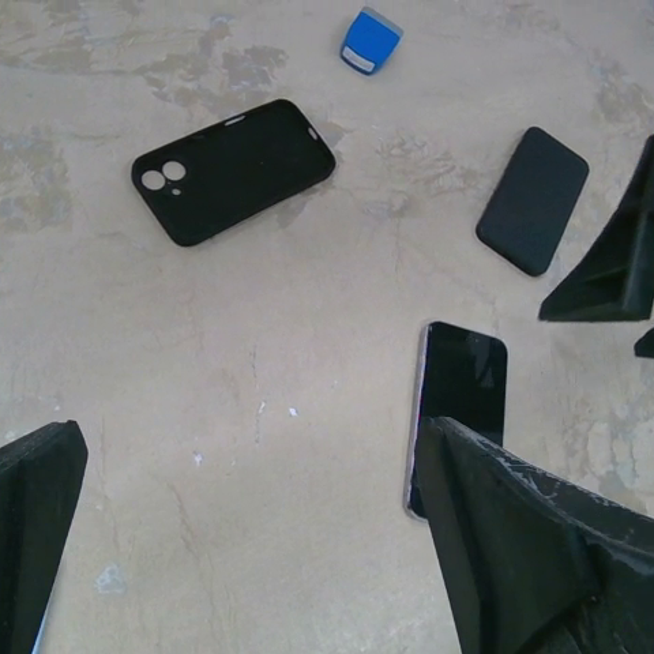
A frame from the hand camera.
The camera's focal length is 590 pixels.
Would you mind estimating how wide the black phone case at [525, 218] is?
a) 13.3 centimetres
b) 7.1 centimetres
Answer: b
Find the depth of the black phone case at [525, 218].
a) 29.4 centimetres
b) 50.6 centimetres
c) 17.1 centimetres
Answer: b
